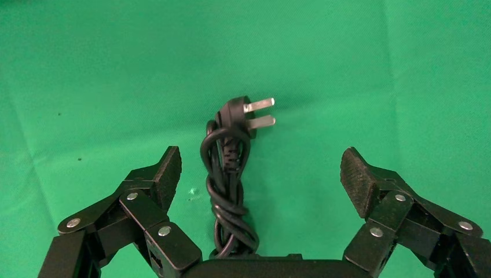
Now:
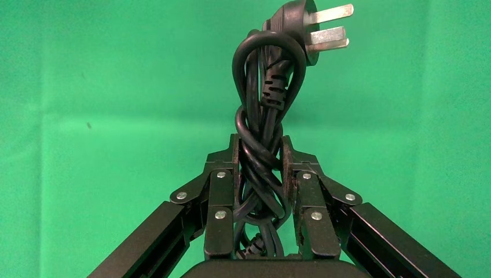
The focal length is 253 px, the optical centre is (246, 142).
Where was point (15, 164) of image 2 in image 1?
[24, 210]
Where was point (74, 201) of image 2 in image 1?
hidden
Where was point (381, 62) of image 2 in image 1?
[339, 31]
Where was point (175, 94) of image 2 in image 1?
[150, 111]
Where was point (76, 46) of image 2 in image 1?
[43, 87]
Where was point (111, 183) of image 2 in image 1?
hidden
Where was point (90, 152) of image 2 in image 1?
[87, 183]
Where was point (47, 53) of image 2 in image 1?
[18, 101]
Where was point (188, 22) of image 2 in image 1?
[143, 38]
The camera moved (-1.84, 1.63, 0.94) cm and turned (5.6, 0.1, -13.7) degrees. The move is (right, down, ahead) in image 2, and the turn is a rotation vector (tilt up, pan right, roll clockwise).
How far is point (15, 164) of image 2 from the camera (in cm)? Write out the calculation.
Same point in image 1: (24, 210)
Lens distortion: small
With the camera's turn undone = (24, 210) rotated by (-5.6, -0.1, 13.7) degrees = (6, 180)
Disparity in y = 180 - 164 = 16 px
Pixels from centre = 180 - 142 = 38 px
Depth = (focal length · move down - pixels from centre · move ahead) / disparity = (253 · 1.63 - 38 · 0.94) / 16 = (412.39 - 35.72) / 16 = 376.67 / 16 = 23.5 cm
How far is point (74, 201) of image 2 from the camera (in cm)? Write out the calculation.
Same point in image 1: hidden, so can't triangulate
Estimated depth ≈ 23.3 cm
